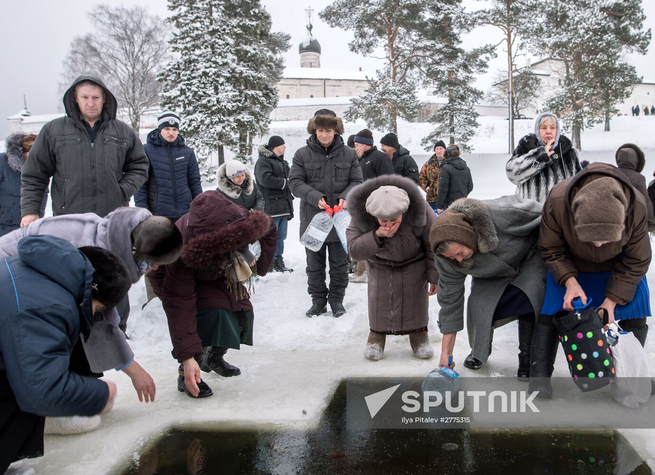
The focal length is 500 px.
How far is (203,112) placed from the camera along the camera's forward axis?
779 inches

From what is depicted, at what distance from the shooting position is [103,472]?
8.06ft

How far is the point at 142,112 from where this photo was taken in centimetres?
2895

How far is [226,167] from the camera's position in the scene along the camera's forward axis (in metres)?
5.82

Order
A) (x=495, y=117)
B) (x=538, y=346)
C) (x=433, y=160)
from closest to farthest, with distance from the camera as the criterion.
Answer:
(x=538, y=346) → (x=433, y=160) → (x=495, y=117)

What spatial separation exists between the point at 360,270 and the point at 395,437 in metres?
3.78

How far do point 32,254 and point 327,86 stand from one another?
58173 millimetres

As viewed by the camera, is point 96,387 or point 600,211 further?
point 600,211

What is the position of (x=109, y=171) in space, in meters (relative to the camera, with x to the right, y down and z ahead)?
(-1.76, -0.53, 4.05)

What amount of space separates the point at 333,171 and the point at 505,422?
9.56 ft

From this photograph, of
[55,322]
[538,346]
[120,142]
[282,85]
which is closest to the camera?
[55,322]

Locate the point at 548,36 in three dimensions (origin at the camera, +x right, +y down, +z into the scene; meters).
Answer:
(10.21, -9.27, 23.23)

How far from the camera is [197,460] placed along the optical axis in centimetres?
254

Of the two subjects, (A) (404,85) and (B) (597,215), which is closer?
(B) (597,215)

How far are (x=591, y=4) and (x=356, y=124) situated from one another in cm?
1302

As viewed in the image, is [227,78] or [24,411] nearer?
[24,411]

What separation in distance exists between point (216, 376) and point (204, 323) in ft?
1.81

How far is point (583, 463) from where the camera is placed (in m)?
2.39

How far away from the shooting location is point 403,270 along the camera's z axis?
3.75m

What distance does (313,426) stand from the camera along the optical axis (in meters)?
2.86

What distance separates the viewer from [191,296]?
316cm

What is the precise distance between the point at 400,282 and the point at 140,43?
28910mm

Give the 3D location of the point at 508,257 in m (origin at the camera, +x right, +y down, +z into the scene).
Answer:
(1.11, 0.12, 3.10)
